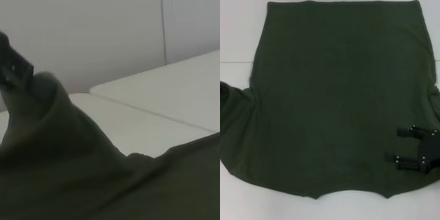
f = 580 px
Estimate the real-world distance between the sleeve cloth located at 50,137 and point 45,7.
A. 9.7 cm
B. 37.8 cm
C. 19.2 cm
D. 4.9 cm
B.
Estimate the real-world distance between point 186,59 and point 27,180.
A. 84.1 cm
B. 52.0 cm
B.
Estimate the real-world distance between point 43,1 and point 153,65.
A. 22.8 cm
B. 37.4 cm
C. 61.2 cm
A.
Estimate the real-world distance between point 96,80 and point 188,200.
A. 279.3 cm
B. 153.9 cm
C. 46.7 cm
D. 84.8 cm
C.
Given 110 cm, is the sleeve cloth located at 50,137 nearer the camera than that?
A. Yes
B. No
A.
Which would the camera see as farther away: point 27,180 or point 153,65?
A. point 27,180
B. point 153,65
B.
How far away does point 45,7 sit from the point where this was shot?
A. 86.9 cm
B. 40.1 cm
A.
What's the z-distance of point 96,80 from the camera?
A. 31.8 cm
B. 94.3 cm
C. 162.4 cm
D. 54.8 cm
B.
